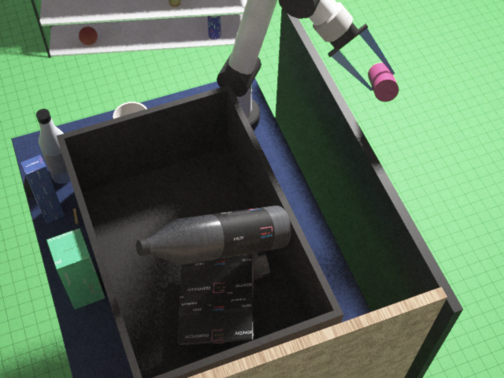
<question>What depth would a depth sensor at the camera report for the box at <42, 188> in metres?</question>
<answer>1.67 metres</answer>
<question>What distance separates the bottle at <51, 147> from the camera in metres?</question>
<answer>1.72 metres</answer>
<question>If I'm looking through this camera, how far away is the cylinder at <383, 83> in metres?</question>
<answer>1.58 metres</answer>
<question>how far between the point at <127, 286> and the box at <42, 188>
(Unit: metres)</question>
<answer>0.28 metres</answer>
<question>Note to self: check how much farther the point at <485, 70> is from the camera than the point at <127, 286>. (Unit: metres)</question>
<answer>1.40 metres</answer>
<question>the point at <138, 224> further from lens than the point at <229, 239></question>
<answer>yes</answer>
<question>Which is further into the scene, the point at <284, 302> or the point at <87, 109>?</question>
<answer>the point at <87, 109></answer>
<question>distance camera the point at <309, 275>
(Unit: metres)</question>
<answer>1.52 metres</answer>
